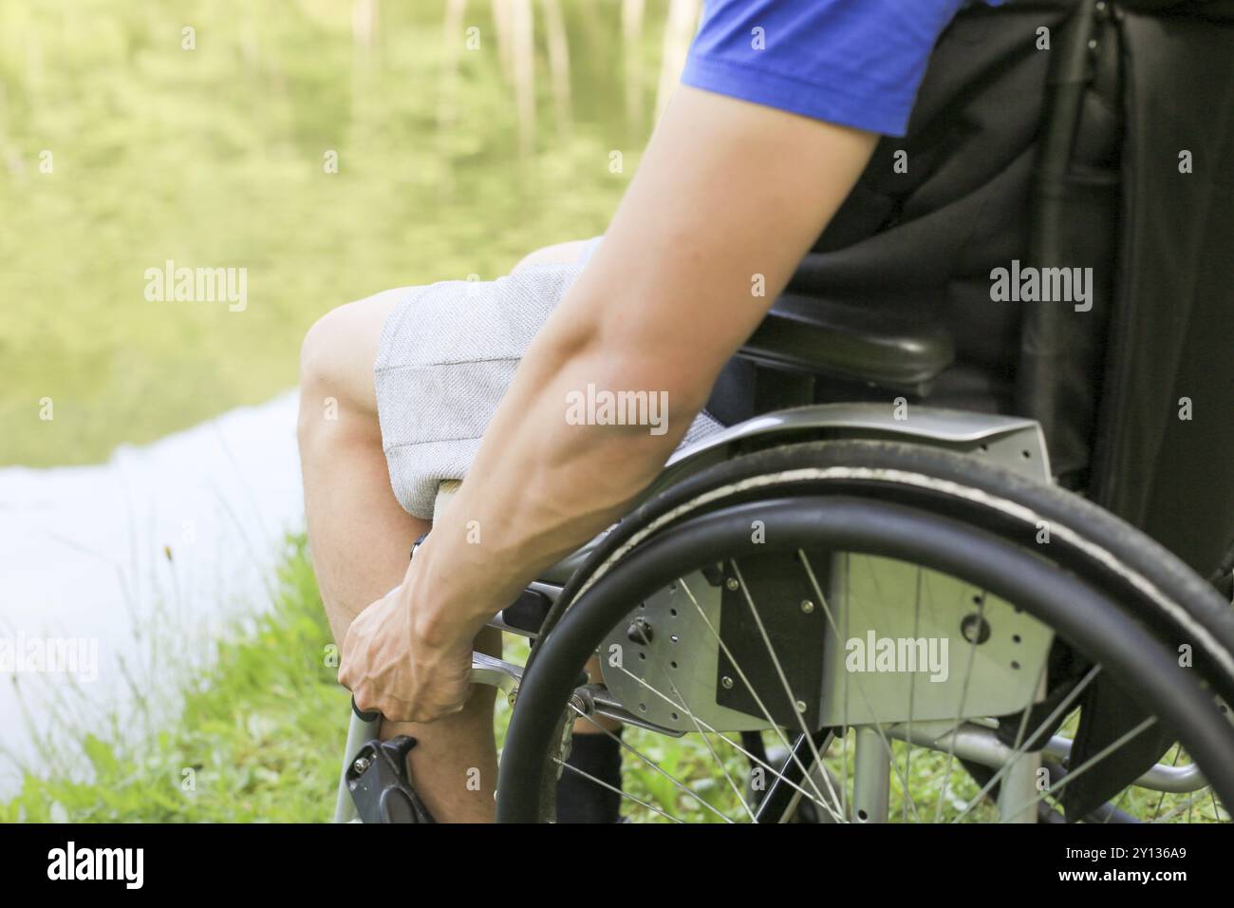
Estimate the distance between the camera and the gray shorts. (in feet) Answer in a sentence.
Seen from the camera, the gray shorts lie at a depth of 5.0 feet.
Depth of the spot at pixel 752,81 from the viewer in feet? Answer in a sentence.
Looking through the camera, the spot at pixel 752,81 is about 3.9 feet away.
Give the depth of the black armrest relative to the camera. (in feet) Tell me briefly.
The scene depth at the black armrest is 4.2 feet.
